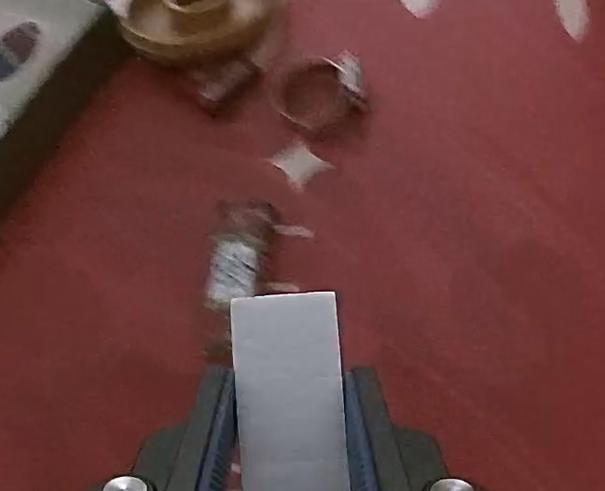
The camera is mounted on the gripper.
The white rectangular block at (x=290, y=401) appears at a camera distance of 12 centimetres.
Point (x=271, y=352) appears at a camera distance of 12 centimetres.
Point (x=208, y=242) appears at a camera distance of 25 centimetres.
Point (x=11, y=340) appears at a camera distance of 26 centimetres.
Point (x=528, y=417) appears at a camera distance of 20 centimetres.
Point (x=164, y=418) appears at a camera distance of 23 centimetres.
